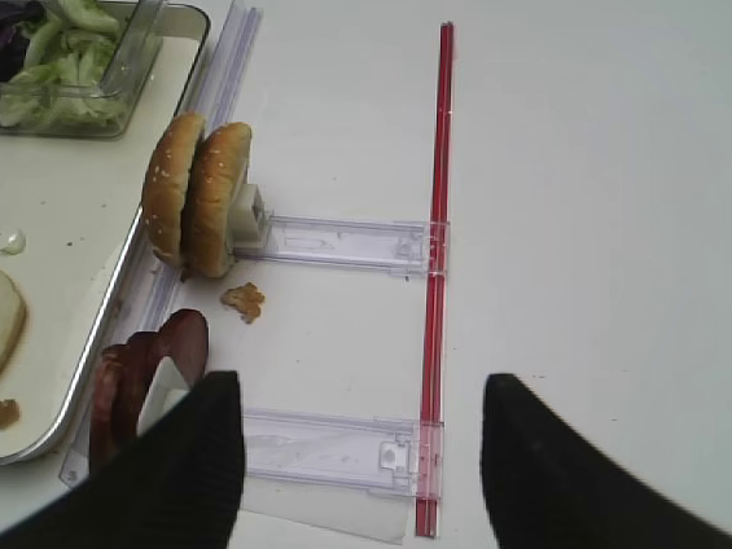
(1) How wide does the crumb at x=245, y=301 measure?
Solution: The breadth of the crumb at x=245, y=301 is about 24mm.
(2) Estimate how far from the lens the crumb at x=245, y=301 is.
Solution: The camera sees the crumb at x=245, y=301 at a depth of 368mm.
